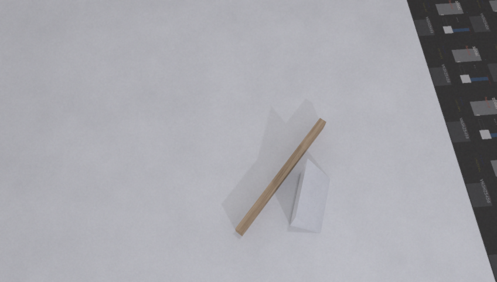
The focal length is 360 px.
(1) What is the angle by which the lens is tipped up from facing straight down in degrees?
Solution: Roughly 22 degrees.
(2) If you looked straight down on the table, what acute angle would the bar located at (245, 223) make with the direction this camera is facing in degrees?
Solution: Roughly 37 degrees.
